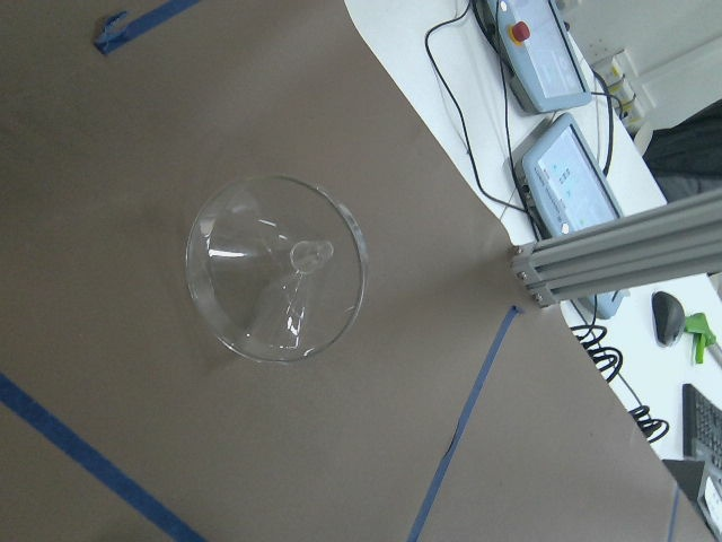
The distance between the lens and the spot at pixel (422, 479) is 419 mm.
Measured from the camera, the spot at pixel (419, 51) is 717 mm away.
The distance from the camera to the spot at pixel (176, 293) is 320 mm.
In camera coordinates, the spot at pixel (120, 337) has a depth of 294 mm.
